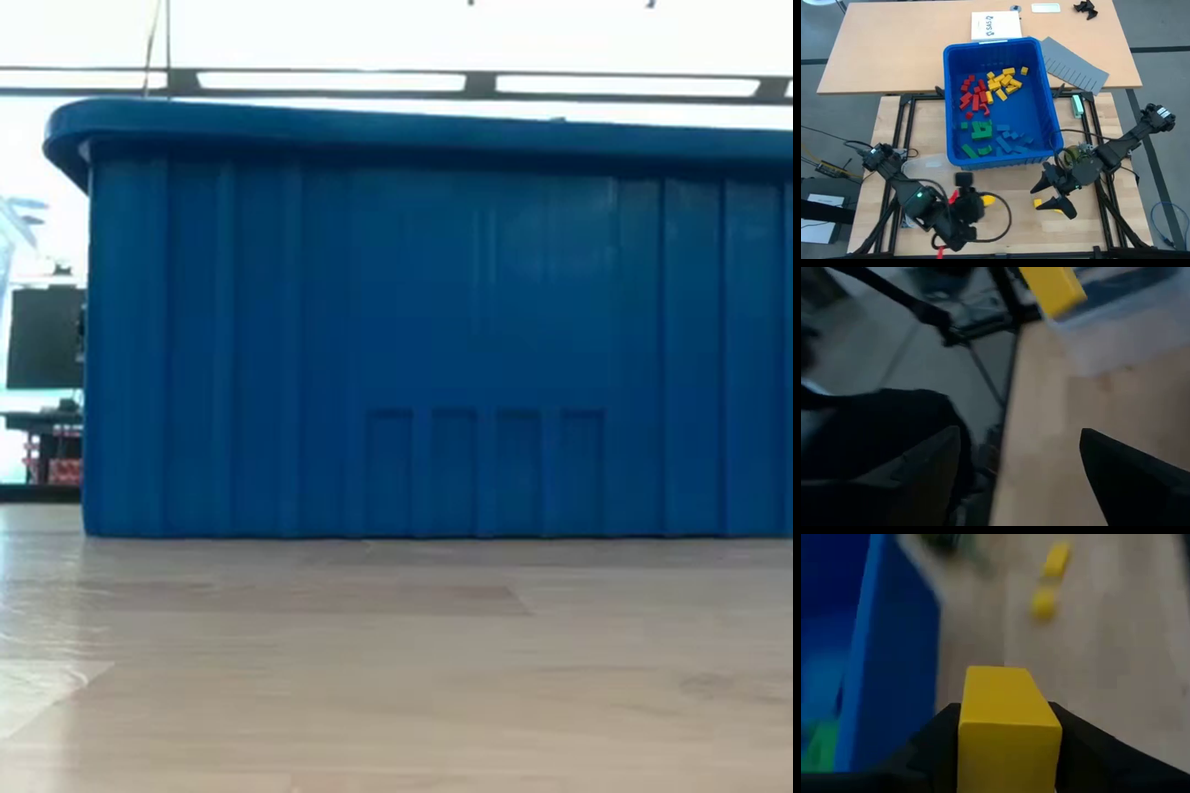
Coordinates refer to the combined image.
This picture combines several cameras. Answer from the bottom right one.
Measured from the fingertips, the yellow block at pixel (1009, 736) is 31 millimeters away.
